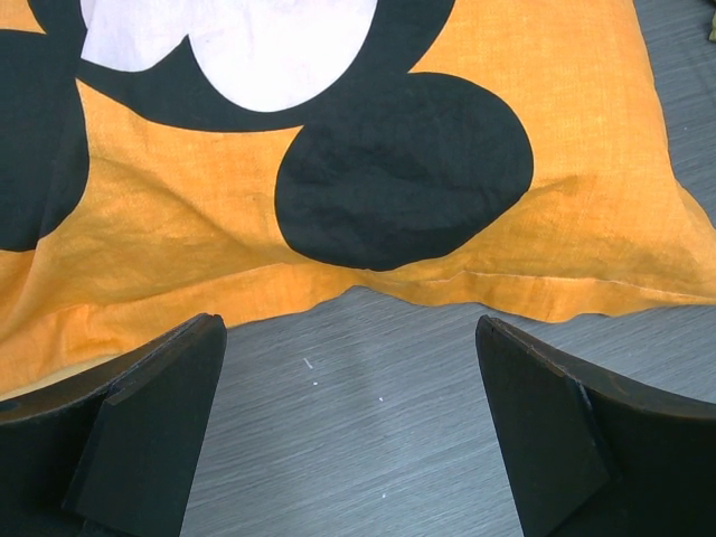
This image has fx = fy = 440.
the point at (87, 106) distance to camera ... 23.5 cm
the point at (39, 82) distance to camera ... 24.5 cm
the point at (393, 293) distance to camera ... 37.7 cm
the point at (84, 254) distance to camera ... 28.3 cm
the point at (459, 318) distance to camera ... 38.1 cm
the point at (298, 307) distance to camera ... 36.1 cm
